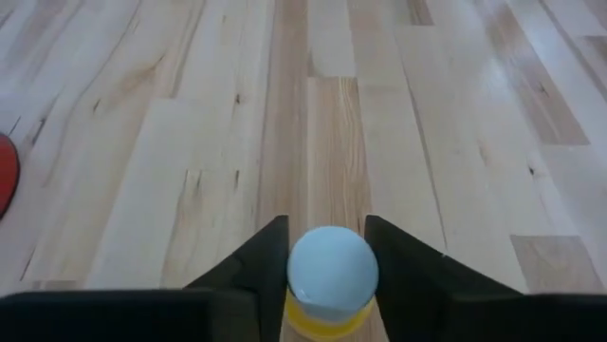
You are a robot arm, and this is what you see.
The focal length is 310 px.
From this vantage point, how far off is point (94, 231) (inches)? About 7.8 in
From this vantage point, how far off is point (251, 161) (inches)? About 8.9 in
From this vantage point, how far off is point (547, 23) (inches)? About 12.6 in
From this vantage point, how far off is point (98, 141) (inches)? About 9.2 in
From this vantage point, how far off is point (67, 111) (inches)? About 9.9 in
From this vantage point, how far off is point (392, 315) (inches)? About 3.3 in
